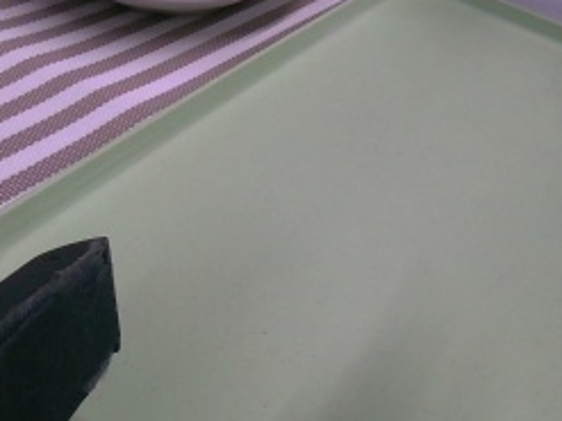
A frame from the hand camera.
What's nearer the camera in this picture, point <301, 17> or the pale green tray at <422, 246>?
the pale green tray at <422, 246>
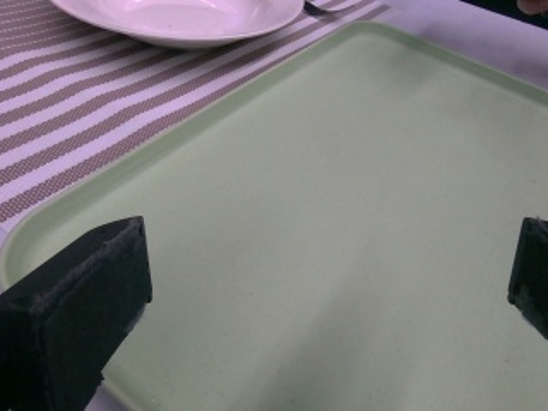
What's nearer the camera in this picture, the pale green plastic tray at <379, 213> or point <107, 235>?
point <107, 235>
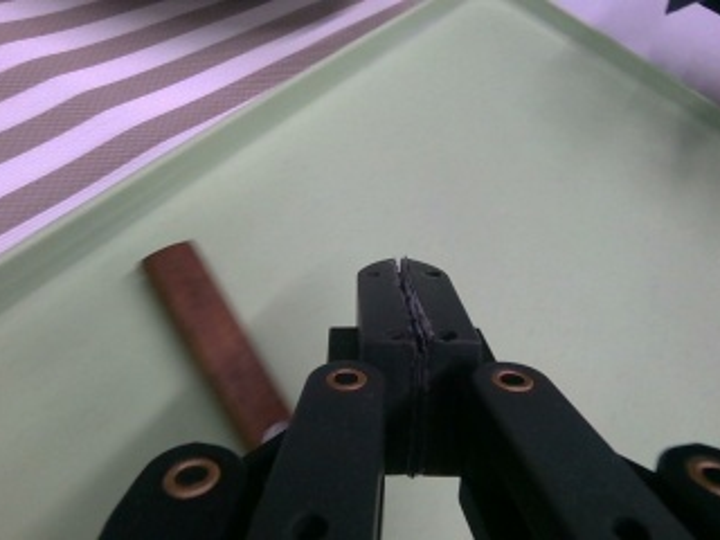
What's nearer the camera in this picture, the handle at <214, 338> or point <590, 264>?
the handle at <214, 338>
